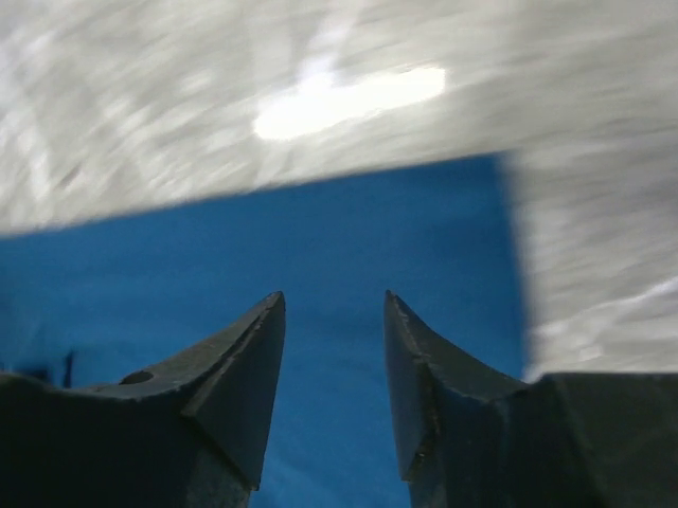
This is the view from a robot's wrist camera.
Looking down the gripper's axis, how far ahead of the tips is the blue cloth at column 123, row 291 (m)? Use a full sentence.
The forward offset of the blue cloth at column 123, row 291 from the gripper's fingertips along the gripper's pointing direction is 0.108 m.
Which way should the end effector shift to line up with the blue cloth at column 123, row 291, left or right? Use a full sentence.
In this image, the blue cloth at column 123, row 291 sits on the gripper's left.
